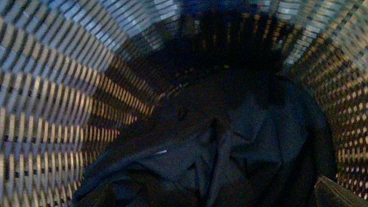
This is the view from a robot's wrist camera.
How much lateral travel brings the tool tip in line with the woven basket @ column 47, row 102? It's 16.1 centimeters left.
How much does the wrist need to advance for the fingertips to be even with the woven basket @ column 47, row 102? Something like 16.7 centimeters.
